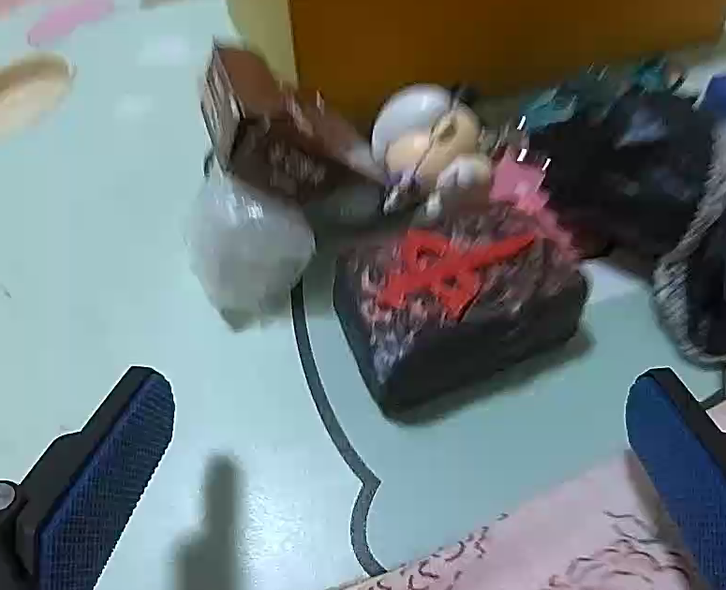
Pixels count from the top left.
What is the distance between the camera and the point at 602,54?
21.2cm
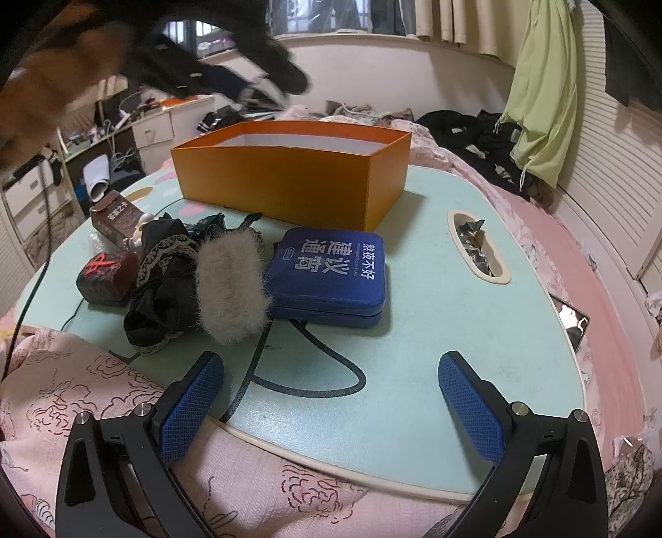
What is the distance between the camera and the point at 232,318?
10.8cm
